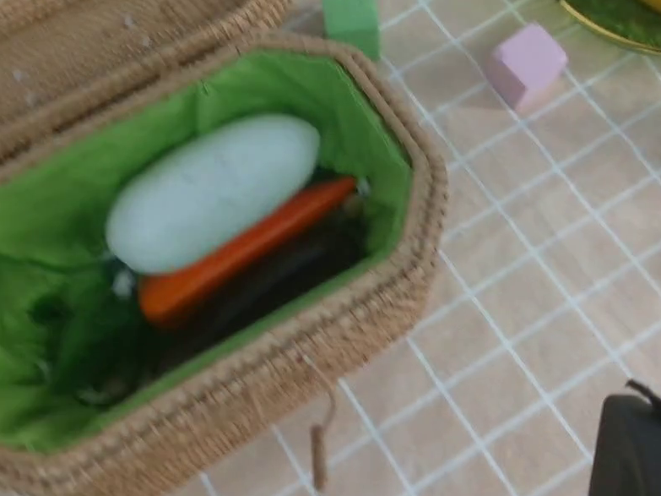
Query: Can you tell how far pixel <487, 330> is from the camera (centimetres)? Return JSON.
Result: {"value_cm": 47.3}
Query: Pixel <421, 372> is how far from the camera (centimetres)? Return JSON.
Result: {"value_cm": 46.8}
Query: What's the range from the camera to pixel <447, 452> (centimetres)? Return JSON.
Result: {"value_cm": 44.9}
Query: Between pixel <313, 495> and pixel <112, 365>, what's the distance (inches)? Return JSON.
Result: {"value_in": 5.5}
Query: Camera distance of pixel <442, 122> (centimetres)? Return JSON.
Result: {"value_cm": 52.8}
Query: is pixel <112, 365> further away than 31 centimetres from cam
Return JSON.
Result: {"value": true}
